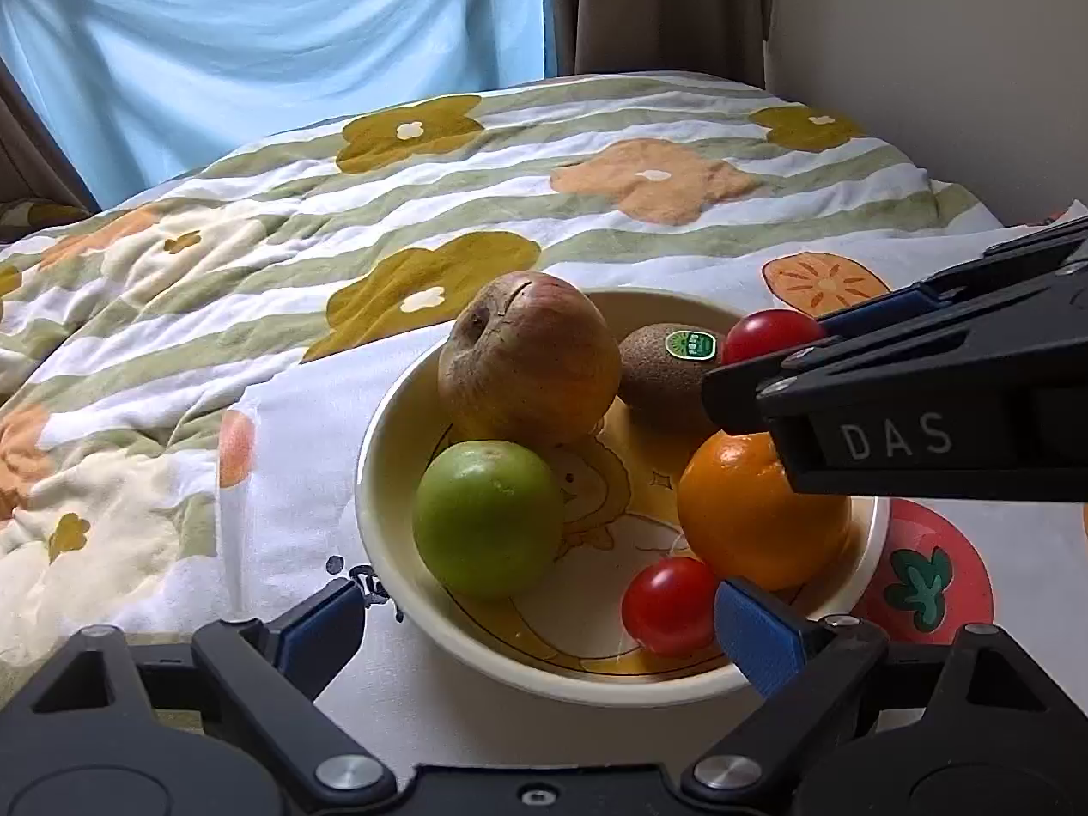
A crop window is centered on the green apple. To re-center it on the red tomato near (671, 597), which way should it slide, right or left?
right
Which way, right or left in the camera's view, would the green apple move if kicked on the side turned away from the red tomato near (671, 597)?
right
